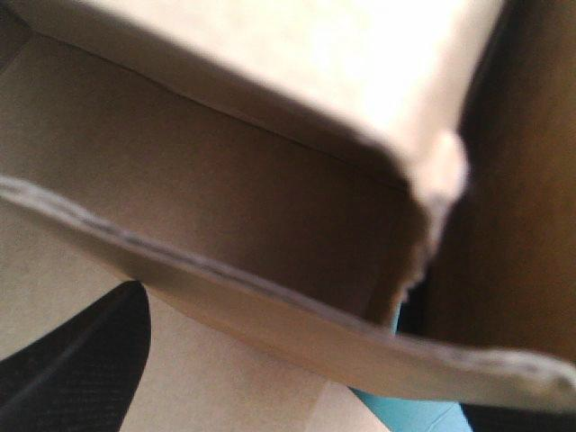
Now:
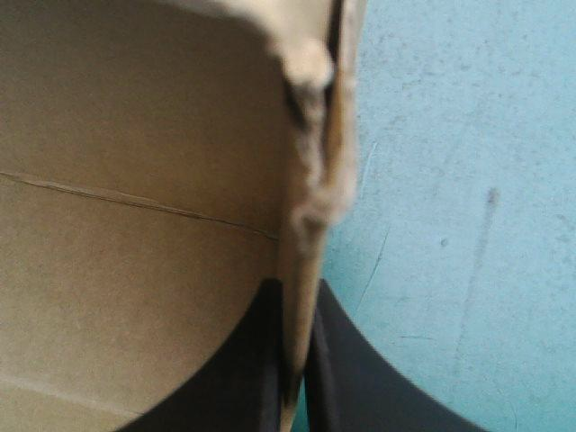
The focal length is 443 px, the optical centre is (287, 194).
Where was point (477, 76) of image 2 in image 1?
out of view
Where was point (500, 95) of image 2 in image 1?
out of view
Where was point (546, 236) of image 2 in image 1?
out of view
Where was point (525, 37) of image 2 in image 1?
out of view
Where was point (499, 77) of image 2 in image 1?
out of view
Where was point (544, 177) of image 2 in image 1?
out of view
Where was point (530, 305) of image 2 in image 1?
out of view
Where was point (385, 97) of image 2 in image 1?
out of view
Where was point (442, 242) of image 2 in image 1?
out of view
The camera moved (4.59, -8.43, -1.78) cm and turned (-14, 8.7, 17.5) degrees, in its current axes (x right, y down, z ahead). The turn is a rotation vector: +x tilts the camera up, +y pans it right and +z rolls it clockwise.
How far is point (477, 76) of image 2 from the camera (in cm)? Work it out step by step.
Match in image 1: out of view, so can't triangulate
Depth ≈ 25.8 cm
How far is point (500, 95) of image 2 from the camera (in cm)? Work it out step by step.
Match in image 1: out of view, so can't triangulate
Depth ≈ 25.7 cm
